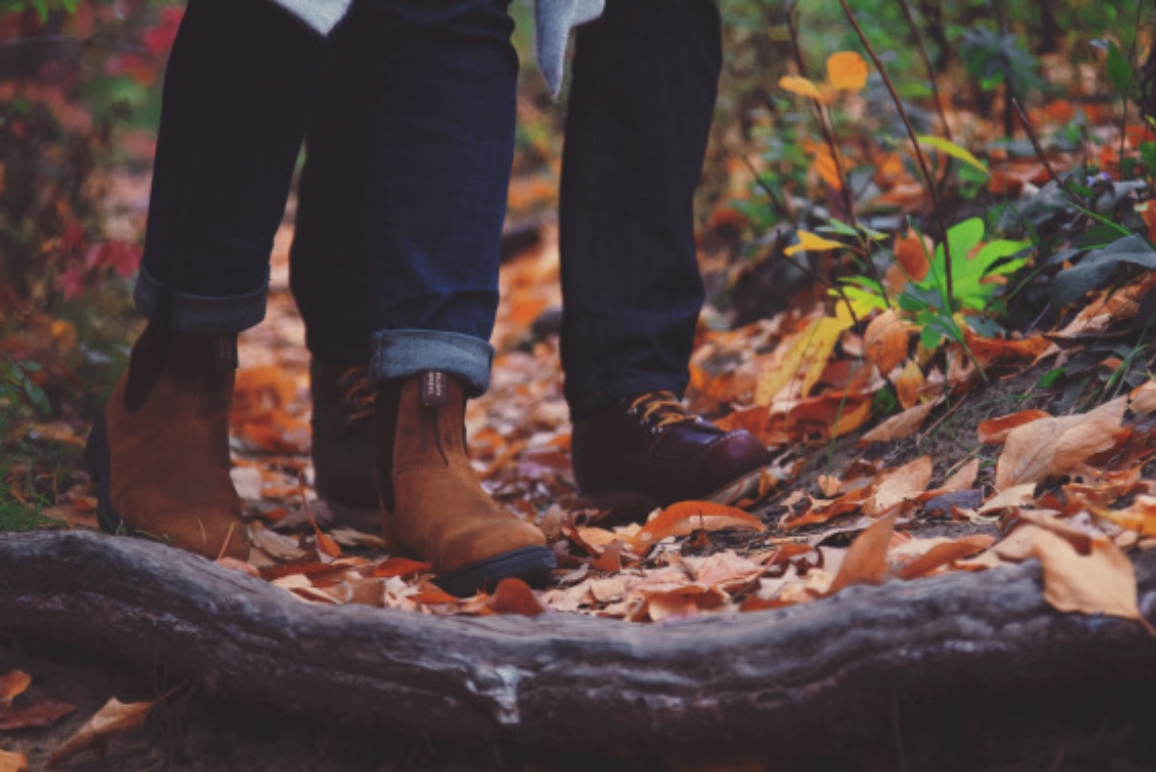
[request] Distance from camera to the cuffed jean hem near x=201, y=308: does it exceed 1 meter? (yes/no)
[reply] yes
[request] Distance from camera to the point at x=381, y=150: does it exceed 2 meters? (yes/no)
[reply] no
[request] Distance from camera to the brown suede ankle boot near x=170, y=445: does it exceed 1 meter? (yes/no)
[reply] yes
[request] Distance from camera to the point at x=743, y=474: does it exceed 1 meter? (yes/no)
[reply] yes
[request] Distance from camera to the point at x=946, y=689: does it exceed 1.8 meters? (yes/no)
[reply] no
